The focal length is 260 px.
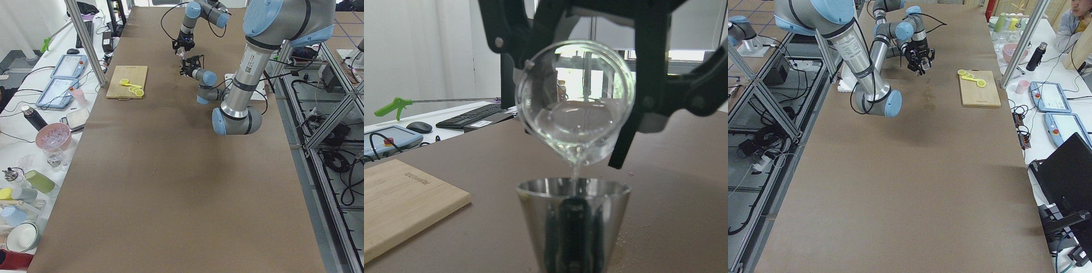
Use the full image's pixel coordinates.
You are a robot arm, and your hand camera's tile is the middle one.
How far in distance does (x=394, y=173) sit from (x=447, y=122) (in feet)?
2.241

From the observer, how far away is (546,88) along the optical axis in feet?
0.412

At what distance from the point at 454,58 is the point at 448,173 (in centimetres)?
209.4

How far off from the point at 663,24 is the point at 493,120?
3.234 feet

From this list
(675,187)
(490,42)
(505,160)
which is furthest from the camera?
(505,160)

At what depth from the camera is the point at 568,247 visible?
3.75 inches

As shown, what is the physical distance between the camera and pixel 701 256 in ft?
1.085

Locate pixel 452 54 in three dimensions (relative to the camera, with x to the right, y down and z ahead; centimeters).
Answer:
(-85.1, -75.4, 238.1)

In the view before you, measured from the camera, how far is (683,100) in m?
0.120

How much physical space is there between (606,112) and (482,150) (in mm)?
571

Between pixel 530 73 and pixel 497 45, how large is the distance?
0.032 meters

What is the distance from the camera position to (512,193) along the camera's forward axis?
469mm

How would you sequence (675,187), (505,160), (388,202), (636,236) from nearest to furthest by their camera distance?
(636,236)
(388,202)
(675,187)
(505,160)

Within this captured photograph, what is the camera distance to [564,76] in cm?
12.4

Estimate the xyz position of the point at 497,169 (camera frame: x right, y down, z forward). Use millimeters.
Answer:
(-104, 66, 561)

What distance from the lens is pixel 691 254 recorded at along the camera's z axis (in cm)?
33.5

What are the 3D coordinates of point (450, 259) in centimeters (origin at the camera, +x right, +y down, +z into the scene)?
(-11.8, 15.0, 32.5)

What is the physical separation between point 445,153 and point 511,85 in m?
0.405

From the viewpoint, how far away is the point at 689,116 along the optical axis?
97.9cm

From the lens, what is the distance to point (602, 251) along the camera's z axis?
0.099 m

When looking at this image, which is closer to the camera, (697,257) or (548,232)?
(548,232)

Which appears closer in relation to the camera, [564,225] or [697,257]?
[564,225]
